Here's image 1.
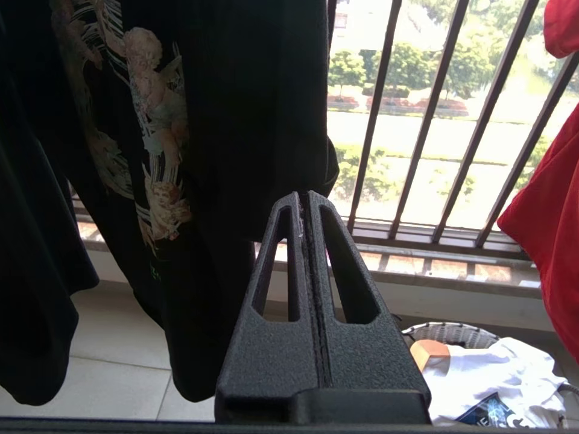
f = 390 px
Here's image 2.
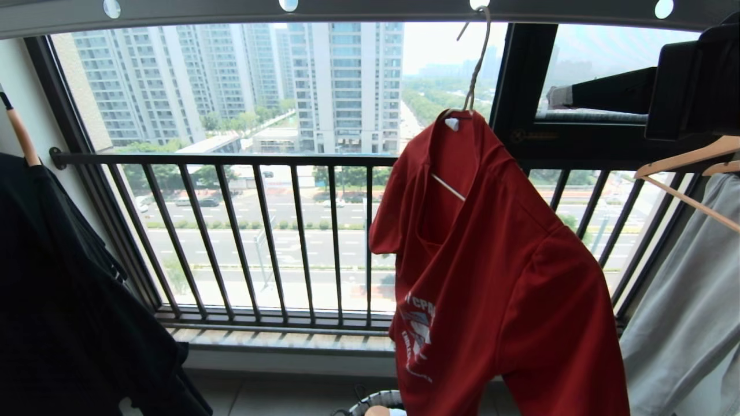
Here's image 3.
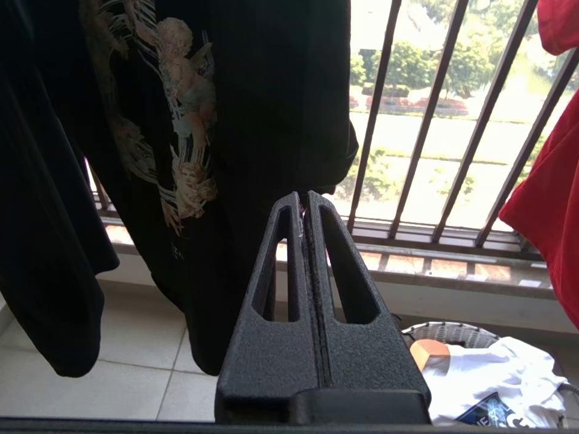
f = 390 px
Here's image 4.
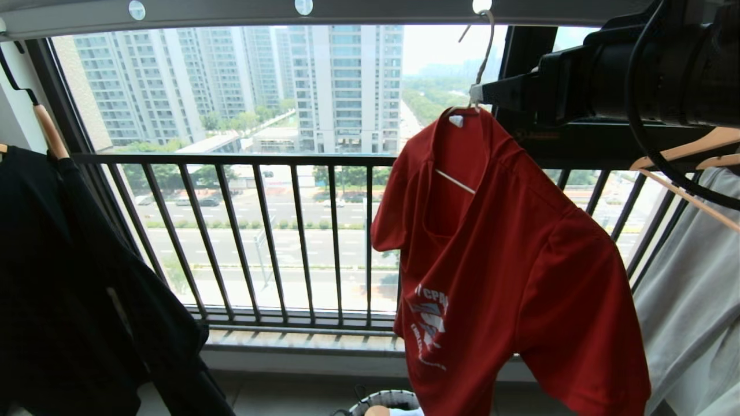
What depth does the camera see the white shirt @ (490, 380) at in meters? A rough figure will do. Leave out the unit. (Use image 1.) 0.8
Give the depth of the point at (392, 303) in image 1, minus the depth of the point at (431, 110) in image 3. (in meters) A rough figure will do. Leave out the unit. 0.3
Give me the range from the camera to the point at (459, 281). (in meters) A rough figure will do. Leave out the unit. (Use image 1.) 1.2
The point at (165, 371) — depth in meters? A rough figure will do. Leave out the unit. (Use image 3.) 1.2
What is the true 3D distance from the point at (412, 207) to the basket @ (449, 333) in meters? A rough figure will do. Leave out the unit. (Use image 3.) 0.4
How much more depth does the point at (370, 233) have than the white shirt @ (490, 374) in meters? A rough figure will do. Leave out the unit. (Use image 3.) 0.4
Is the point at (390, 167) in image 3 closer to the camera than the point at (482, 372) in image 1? No
